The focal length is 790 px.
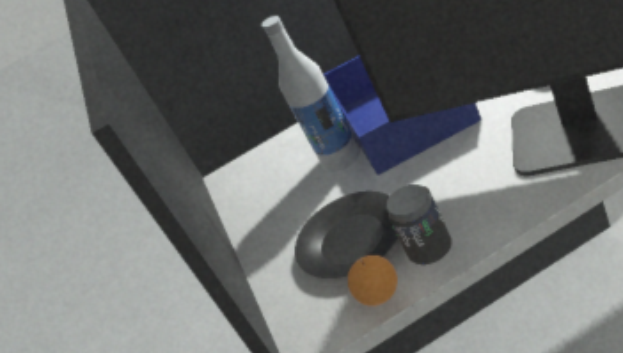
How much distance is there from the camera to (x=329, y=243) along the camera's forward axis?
1276mm

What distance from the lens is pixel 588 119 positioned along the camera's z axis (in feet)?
3.999

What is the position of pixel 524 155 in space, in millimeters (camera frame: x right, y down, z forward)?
(337, -33, 1227)

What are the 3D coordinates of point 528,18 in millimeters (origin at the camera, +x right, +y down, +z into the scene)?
(313, -227, 1109)

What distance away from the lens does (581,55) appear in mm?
1134

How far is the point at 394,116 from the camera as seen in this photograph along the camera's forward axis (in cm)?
127.0

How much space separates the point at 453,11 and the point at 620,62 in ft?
0.852

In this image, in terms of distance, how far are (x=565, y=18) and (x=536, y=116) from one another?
0.226m

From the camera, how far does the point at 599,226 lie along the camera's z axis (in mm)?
2211

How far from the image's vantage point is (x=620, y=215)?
2.244 meters

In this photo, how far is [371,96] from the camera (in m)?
1.552

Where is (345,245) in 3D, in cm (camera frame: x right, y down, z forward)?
(5.5, 10.9, 125.7)

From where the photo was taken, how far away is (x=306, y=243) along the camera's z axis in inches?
50.59

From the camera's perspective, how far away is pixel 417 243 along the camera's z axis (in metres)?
1.123
